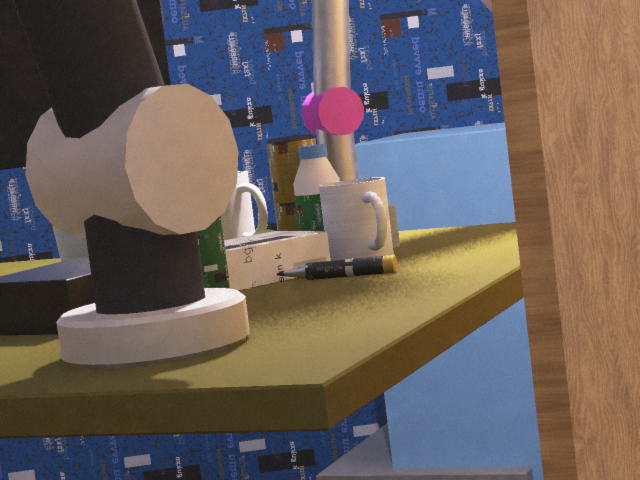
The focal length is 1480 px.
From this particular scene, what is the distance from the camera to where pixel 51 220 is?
1122mm

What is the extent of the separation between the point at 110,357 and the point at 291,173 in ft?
1.82

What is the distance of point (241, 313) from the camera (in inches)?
43.32

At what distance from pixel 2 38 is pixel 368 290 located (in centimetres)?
48.1

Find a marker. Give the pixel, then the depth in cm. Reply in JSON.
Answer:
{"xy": [344, 268], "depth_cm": 140.4}

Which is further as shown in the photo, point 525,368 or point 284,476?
point 284,476

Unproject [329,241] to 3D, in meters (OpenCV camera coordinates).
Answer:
(0.010, 0.002, 1.496)

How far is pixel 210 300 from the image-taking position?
3.601ft

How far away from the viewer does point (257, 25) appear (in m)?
3.95

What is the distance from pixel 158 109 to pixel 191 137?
36 millimetres

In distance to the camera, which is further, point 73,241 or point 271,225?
point 271,225

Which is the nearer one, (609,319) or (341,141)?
(609,319)

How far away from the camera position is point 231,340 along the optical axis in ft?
3.55

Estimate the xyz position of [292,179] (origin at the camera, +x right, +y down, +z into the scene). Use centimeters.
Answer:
(-2.9, -6.5, 157.7)

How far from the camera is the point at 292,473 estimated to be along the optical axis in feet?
13.36

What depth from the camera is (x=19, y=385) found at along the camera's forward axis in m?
1.04

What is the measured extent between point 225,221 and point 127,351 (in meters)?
0.63

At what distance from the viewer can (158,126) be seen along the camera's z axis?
105.1cm
